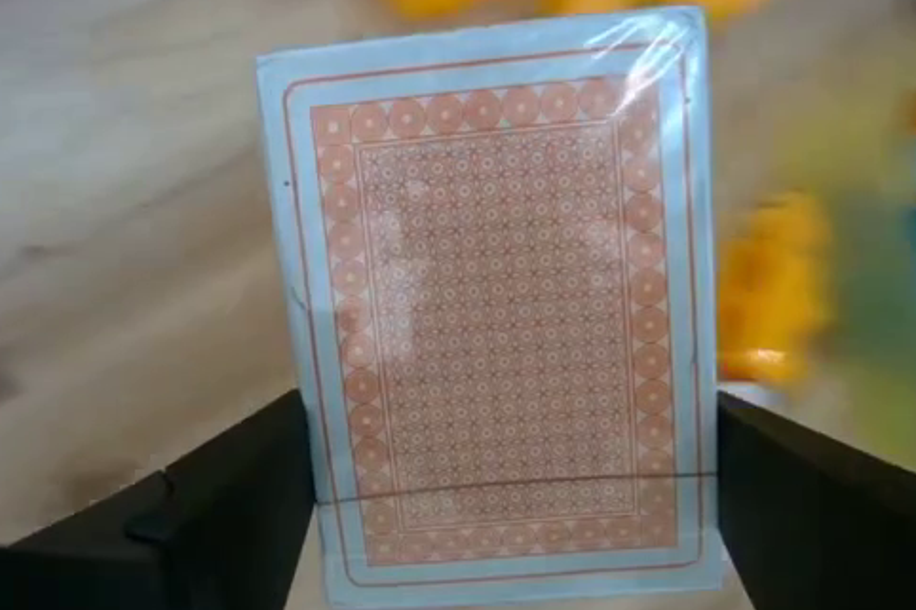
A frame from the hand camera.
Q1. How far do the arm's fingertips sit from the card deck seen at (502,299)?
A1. 3.0 cm in a straight line.

